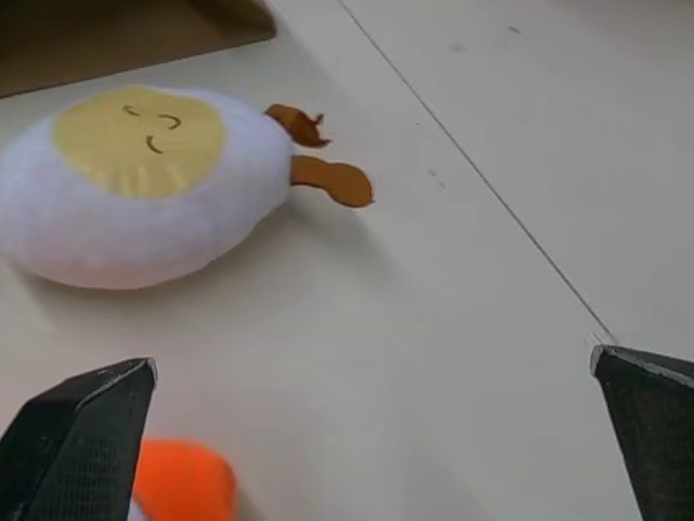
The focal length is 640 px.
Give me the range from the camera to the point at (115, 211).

18.9 centimeters

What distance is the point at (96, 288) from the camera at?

20.4 centimeters

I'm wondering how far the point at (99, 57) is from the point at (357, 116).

11.3 centimeters

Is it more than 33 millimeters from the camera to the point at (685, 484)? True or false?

true

